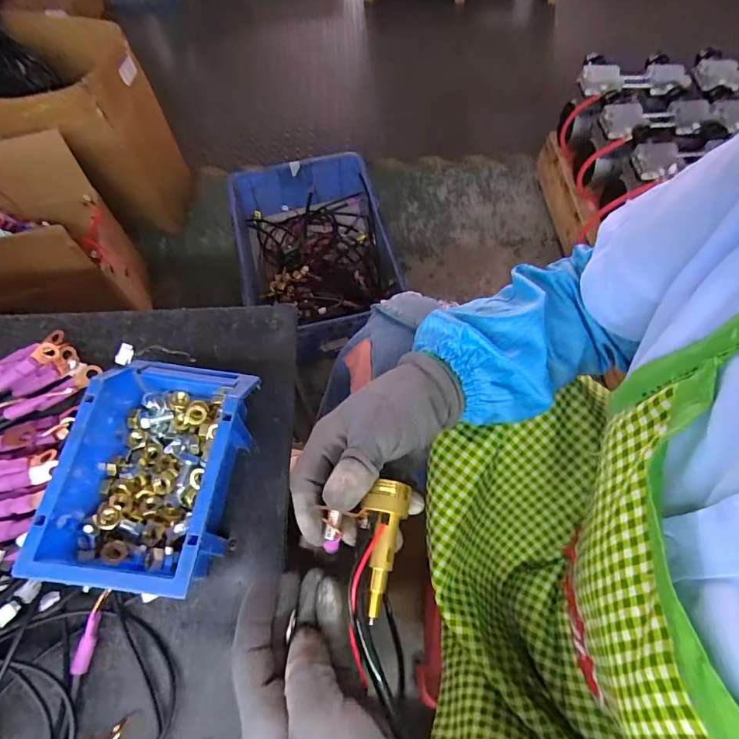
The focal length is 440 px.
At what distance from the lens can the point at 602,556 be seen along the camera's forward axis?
25.4 cm

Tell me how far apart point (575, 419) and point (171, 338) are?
40.6 centimetres

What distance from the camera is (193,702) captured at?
30.8cm

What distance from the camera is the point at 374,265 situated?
1.453 meters

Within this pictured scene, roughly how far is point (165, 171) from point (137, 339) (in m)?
1.250

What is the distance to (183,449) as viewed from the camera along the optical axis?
362 mm

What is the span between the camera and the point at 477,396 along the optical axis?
1.110ft

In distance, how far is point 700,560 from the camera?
198mm

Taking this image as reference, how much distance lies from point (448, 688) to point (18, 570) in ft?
1.147

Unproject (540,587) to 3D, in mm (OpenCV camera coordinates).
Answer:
(156, 199, 394)

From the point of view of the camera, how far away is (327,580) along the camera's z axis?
0.282 meters

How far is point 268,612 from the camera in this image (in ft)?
0.897

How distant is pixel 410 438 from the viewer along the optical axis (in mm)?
297

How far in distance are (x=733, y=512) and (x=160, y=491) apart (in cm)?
36.1

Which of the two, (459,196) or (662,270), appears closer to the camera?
(662,270)

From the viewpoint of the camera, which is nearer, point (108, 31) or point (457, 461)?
point (457, 461)

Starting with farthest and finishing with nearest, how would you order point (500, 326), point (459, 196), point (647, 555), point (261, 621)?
point (459, 196), point (500, 326), point (261, 621), point (647, 555)

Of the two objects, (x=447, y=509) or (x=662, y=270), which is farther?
(x=447, y=509)

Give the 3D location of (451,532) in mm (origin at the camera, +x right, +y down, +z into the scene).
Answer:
(70, 141, 372)

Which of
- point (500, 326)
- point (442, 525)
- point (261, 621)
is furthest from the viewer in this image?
point (442, 525)

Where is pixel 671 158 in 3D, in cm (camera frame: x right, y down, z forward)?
(74.7, -51.8, 110.7)

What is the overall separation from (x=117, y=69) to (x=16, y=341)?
1.136 metres

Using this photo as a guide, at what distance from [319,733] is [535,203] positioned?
1637 millimetres
